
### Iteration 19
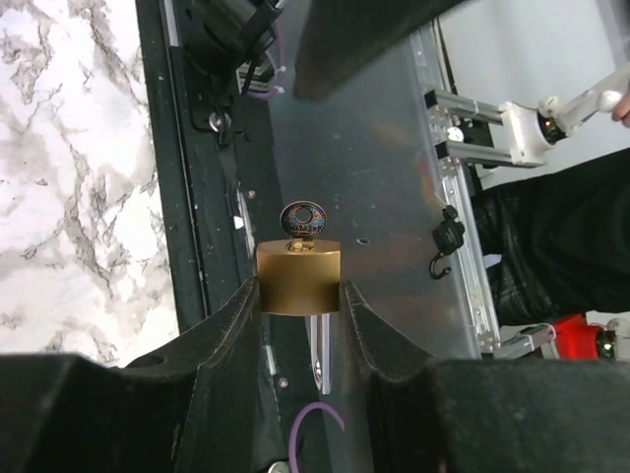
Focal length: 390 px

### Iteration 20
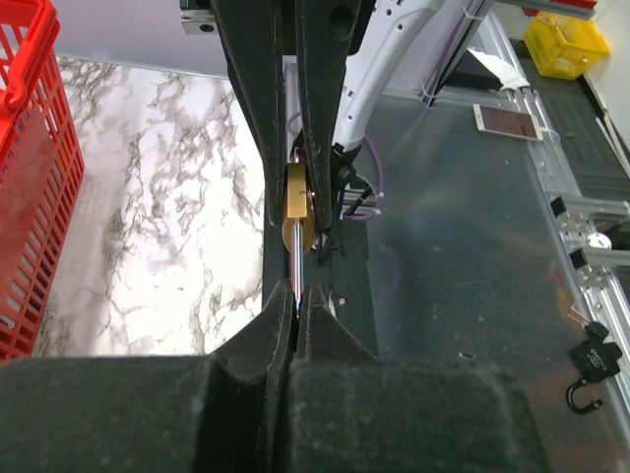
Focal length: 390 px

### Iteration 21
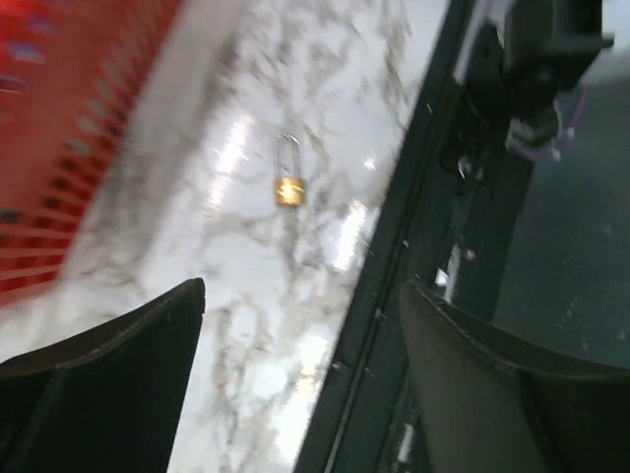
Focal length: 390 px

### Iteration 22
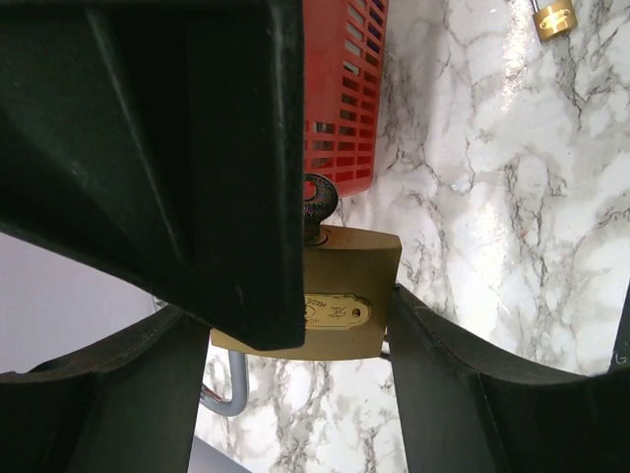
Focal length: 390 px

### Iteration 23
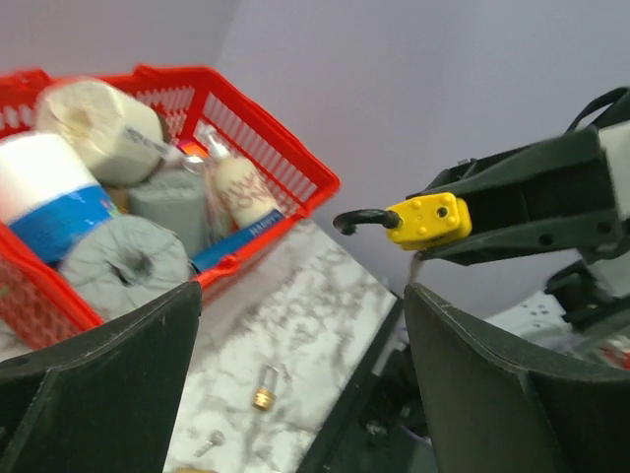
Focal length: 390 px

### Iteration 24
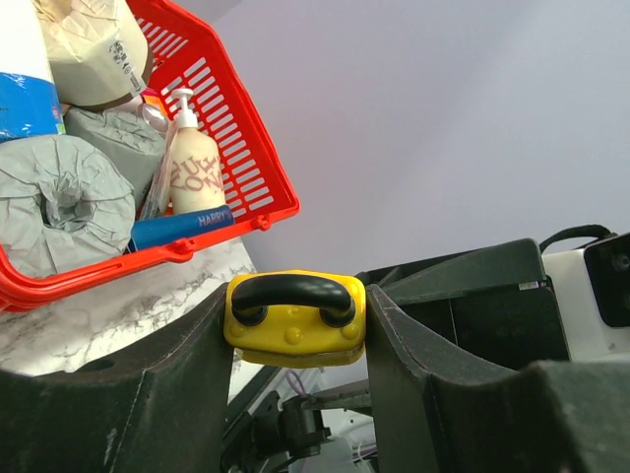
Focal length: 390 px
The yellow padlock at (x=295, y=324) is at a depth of 11.9cm.
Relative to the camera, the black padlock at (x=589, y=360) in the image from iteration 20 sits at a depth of 57.1cm.
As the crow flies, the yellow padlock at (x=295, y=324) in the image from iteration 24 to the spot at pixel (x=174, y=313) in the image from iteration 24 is 54.9cm.
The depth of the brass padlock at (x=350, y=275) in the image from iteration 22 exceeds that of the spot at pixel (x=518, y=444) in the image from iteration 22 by 7.3cm.
